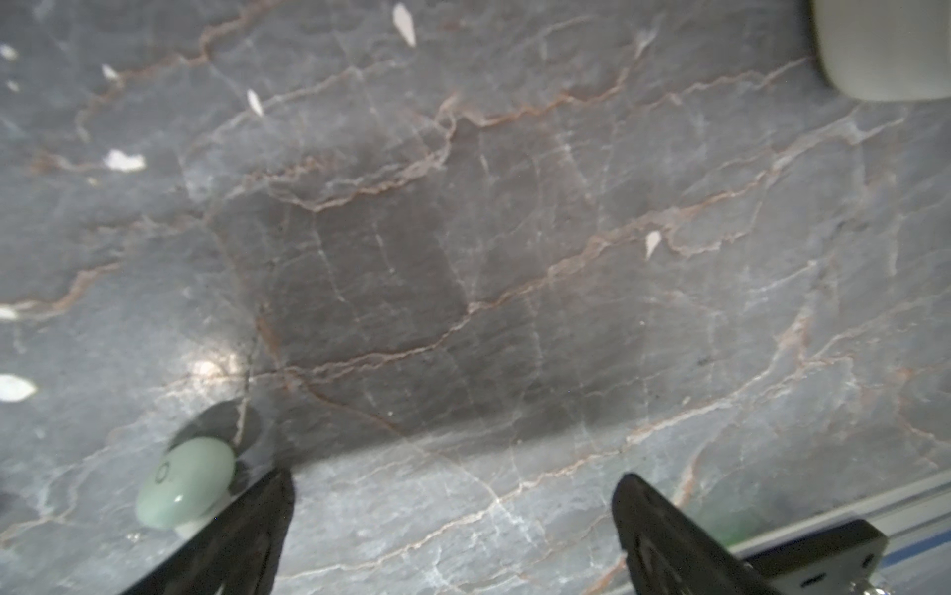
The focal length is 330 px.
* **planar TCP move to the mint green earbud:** 2.6 inches left, 0.5 inches up
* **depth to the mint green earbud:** 3.3 inches
